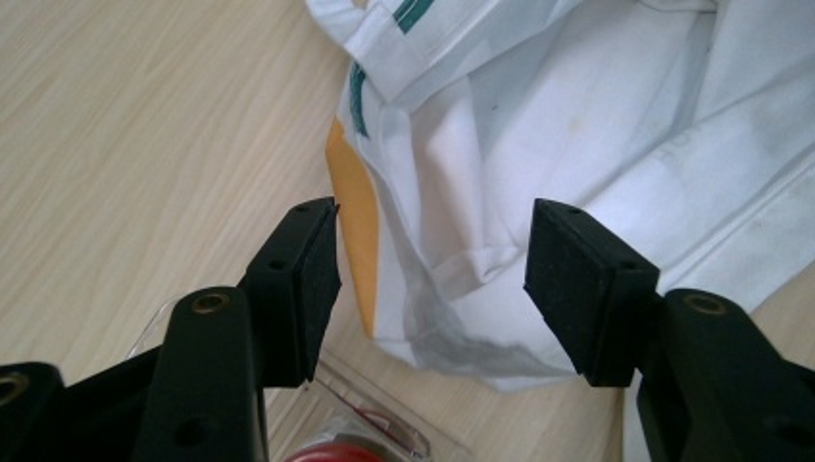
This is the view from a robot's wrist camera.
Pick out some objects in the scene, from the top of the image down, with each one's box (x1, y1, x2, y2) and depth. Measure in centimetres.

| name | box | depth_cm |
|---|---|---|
| white tote bag | [308, 0, 815, 391] | 23.1 |
| clear plastic container | [129, 300, 473, 462] | 22.1 |

